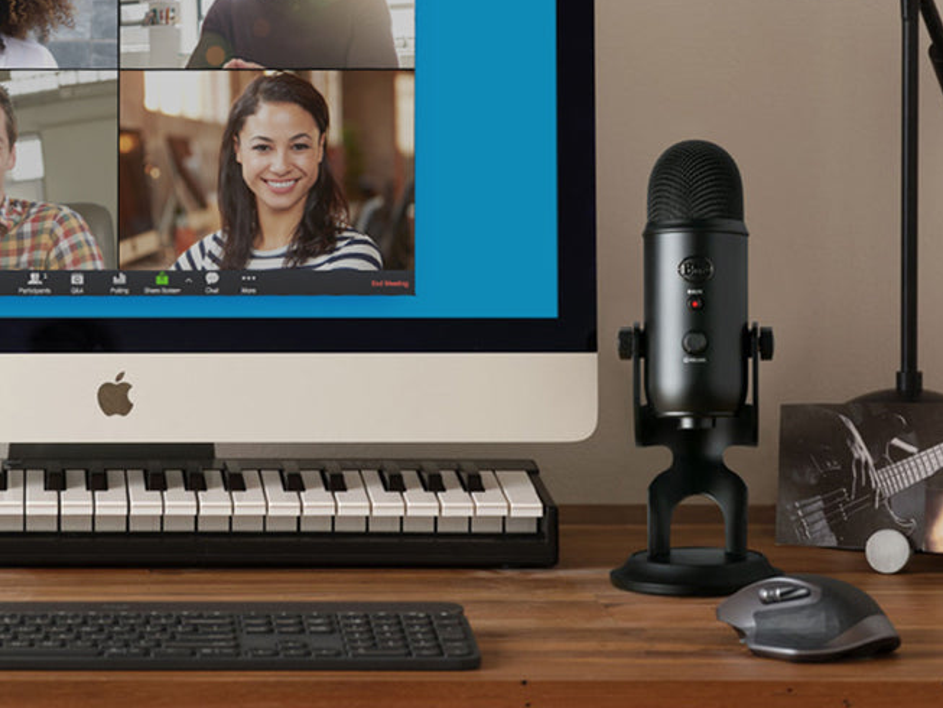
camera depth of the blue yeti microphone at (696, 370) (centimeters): 158
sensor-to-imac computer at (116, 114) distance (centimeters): 167
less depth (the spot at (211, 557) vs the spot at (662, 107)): spot at (211, 557)
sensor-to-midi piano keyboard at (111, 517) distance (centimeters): 163
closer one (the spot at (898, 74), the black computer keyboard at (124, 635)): black computer keyboard at (124, 635)
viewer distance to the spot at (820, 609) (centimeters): 143
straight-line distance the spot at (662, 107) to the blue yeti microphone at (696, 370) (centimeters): 36
